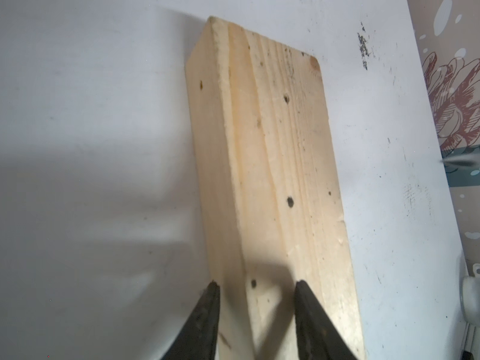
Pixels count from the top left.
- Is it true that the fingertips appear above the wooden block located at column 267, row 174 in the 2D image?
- No.
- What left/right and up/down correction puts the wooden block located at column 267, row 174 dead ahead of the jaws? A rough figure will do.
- Right 0 inches, up 2 inches.
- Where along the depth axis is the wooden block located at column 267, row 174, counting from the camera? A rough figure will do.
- 4 inches.
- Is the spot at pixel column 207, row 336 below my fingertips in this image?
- Yes.
